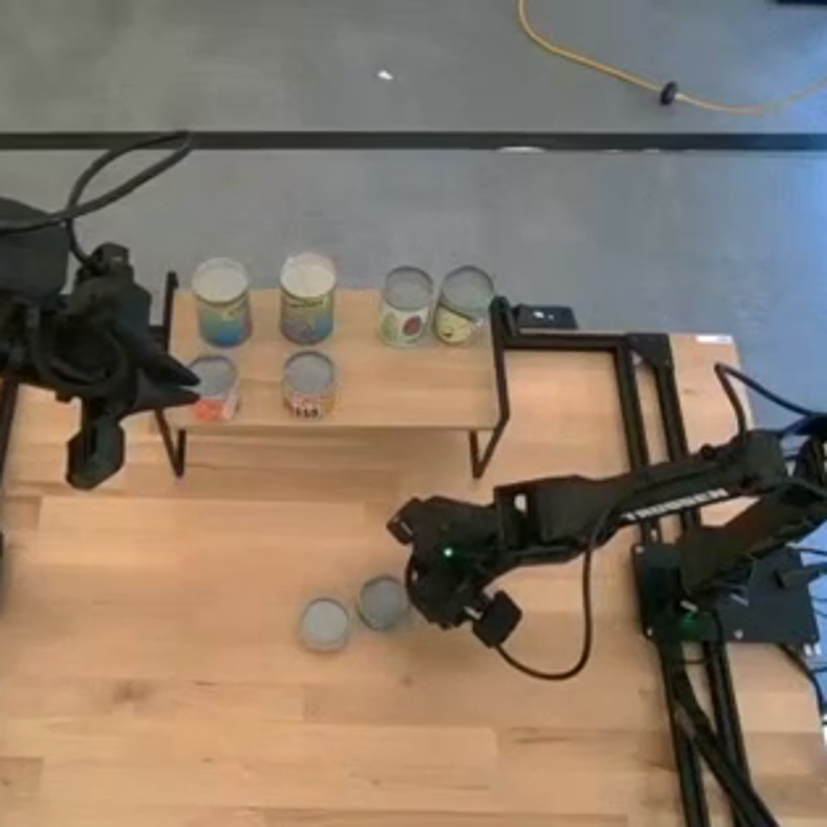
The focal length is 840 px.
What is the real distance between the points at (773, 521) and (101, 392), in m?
0.627
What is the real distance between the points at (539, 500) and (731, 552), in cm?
23.1
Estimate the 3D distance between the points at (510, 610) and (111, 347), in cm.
58.9
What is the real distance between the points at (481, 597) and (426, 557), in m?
0.077
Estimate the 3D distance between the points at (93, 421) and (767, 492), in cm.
54.4
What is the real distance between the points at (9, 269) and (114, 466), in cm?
14.6
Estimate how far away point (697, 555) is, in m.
0.900
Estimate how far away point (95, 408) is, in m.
0.587
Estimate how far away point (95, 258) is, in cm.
54.4
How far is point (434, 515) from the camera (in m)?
0.826
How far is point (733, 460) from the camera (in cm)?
69.6
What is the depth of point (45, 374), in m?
0.566
